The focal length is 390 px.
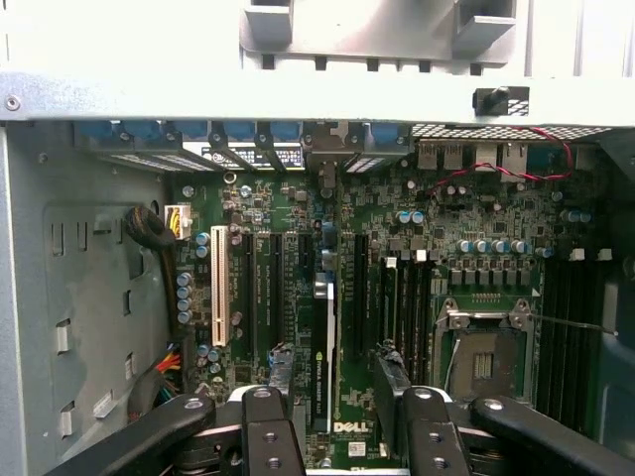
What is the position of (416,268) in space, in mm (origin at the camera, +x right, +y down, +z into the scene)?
(72, 19, 283)

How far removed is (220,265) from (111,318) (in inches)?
3.20

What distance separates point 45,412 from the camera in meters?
0.158

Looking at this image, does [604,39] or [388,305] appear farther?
[604,39]

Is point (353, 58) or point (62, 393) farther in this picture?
point (353, 58)

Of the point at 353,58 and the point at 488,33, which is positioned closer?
the point at 488,33

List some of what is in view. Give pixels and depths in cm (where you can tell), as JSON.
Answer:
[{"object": "motherboard", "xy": [451, 212], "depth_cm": 28.0}, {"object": "gpu", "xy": [324, 342]}]

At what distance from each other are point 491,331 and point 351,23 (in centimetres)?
25.4

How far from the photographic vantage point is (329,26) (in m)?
0.289

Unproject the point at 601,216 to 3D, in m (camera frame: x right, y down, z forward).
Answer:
(0.213, -0.019, 0.288)

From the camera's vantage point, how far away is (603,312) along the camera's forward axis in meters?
0.295

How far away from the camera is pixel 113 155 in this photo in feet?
0.602

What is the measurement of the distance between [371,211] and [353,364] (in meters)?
0.116

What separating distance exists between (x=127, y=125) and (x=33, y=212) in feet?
0.164

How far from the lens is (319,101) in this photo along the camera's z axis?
0.132m

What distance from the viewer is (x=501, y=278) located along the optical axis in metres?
0.285

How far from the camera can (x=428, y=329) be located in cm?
29.3

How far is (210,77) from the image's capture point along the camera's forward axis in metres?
0.131
